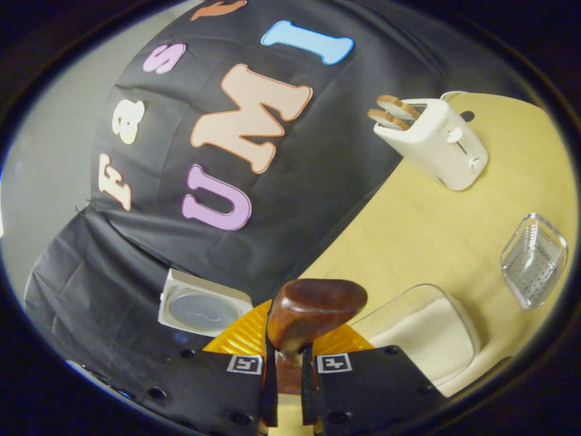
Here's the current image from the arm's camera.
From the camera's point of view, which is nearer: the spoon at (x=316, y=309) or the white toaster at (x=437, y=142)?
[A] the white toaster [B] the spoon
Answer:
[B]
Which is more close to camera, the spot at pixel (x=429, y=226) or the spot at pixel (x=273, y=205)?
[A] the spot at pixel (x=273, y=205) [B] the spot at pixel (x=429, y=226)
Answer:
[B]
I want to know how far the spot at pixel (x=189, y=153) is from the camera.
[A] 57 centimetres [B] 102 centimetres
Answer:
[A]
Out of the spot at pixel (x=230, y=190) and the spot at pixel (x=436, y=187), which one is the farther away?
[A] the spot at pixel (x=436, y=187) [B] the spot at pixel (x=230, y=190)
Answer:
[B]
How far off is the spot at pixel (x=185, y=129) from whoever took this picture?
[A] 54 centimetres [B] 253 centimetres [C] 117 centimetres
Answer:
[A]
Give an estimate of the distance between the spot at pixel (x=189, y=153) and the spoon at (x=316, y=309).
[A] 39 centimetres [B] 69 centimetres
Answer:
[B]
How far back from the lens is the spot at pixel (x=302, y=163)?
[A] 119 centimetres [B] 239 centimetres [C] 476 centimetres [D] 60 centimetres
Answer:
[D]
